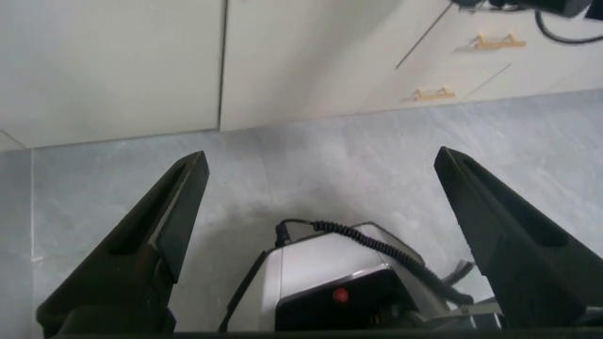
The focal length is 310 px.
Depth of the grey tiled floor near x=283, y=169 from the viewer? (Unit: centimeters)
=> 91.4cm
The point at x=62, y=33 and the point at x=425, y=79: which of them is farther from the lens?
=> the point at x=425, y=79
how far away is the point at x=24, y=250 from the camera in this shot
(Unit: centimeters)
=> 64.8cm
